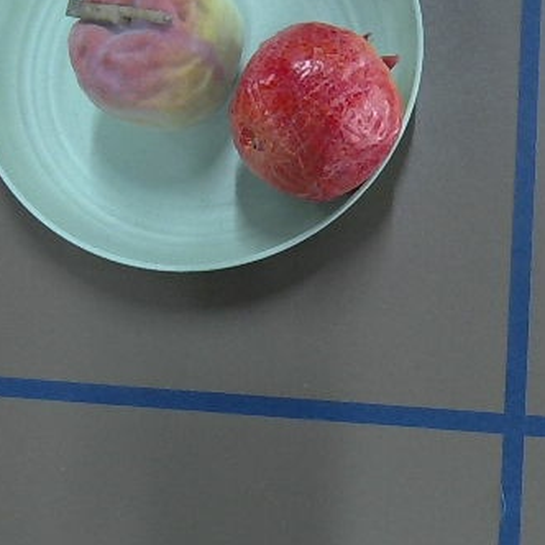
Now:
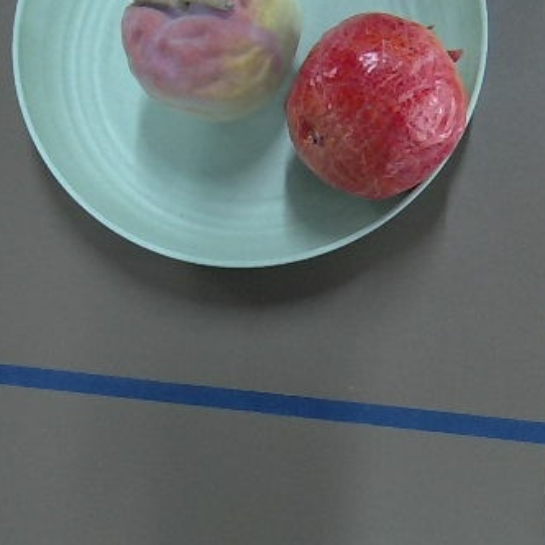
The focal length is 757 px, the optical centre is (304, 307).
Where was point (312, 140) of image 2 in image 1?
[252, 145]
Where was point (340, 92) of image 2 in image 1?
[275, 99]
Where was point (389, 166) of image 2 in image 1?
[326, 168]
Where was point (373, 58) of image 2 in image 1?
[306, 65]
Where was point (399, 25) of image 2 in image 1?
[332, 33]
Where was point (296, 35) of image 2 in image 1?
[238, 45]
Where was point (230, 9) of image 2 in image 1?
[169, 22]
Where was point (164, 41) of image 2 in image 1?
[108, 56]
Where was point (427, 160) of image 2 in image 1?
[364, 161]
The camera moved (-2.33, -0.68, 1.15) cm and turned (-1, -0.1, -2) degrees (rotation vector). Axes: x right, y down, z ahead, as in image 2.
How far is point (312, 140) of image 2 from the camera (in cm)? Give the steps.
Same point in image 1: (252, 145)
Lens distortion: small
With the camera's turn undone = (252, 145) rotated by (1, 0.1, 2) degrees = (259, 129)
Disparity in x = 259 - 312 = -53 px
Pixels from centre = 259 - 304 = -45 px
Depth = (focal length * move right - pixels from centre * move ahead) / disparity = (757 * (-2.33) - (-45) * 1.15) / (-53) = (-1763.81 - (-51.75)) / (-53) = -1712.06 / (-53) = 32.3 cm
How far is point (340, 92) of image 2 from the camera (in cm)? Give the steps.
Same point in image 1: (275, 99)
Lens distortion: small
With the camera's turn undone = (275, 99) rotated by (1, 0.1, 2) degrees = (284, 84)
Disparity in x = 284 - 340 = -56 px
Pixels from centre = 284 - 304 = -20 px
Depth = (focal length * move right - pixels from centre * move ahead) / disparity = (757 * (-2.33) - (-20) * 1.15) / (-56) = (-1763.81 - (-23)) / (-56) = -1740.81 / (-56) = 31.1 cm
